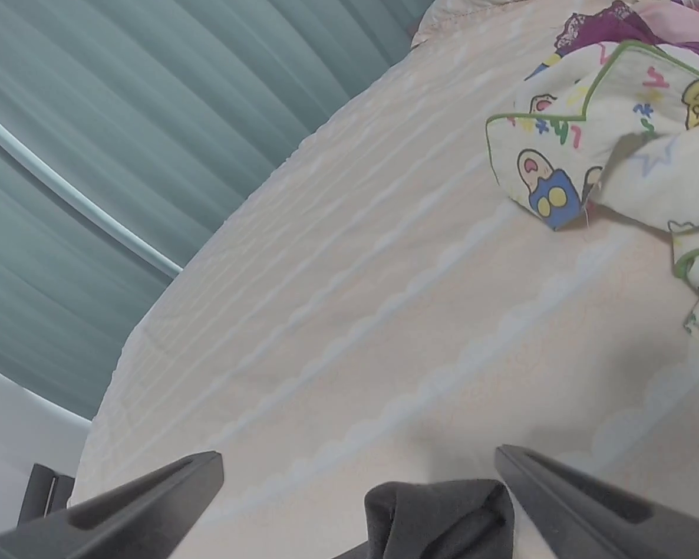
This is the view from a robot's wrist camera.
1. depth from camera for the surface at (315, 86)
Approx. 1.081 m.
2. What is the distance between the camera and the surface at (218, 54)?
Approx. 0.930 m.
3. i need the depth for the surface at (610, 428)
Approx. 0.094 m.
4. distance camera the surface at (565, 72)
Approx. 0.129 m.
